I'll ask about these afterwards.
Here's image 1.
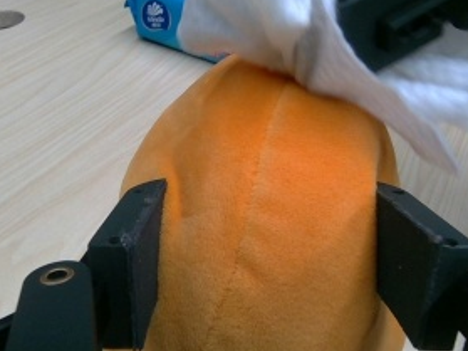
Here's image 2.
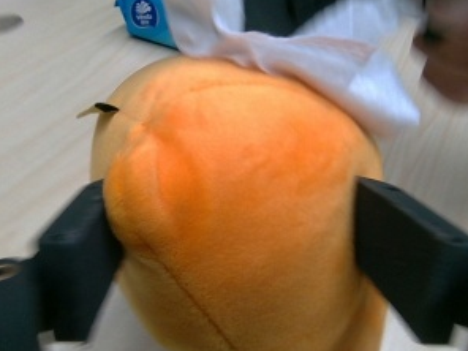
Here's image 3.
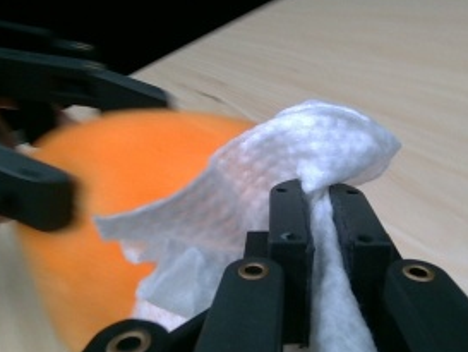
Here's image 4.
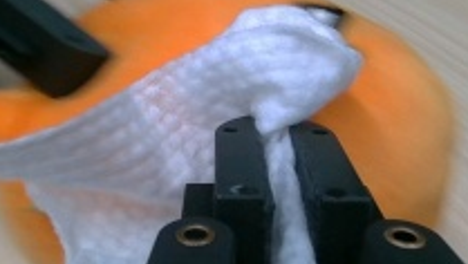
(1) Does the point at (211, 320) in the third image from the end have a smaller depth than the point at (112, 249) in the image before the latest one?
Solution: Yes.
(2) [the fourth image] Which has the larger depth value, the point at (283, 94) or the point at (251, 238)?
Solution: The point at (283, 94).
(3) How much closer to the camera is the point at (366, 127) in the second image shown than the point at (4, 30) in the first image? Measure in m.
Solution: 0.275 metres.
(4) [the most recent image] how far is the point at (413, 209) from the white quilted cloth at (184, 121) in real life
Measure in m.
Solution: 0.066 metres.
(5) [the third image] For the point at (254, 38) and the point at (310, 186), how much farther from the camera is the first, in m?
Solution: 0.396 metres.
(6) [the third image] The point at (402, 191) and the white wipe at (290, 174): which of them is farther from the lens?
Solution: The point at (402, 191).
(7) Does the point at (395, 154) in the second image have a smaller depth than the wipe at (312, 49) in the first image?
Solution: No.
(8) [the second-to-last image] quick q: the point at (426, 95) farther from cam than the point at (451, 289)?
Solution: Yes.
